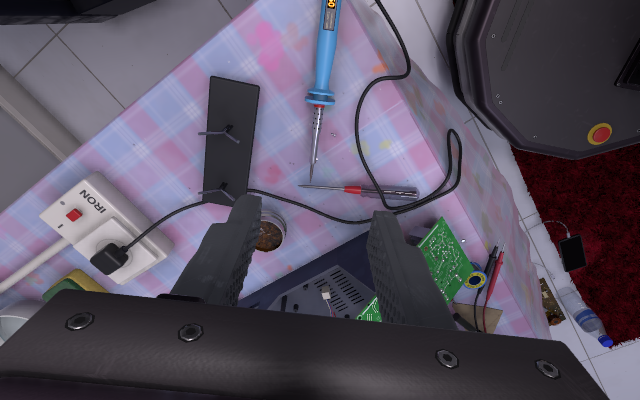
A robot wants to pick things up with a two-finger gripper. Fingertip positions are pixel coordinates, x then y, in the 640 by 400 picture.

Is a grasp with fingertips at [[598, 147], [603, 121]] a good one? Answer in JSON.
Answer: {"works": true}

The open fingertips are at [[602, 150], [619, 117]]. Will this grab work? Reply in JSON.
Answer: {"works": false, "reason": "slips"}

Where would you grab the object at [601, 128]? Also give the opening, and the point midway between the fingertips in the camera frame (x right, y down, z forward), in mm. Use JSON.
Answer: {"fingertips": [[595, 151], [606, 117]], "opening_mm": 74, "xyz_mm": [598, -139, 742]}

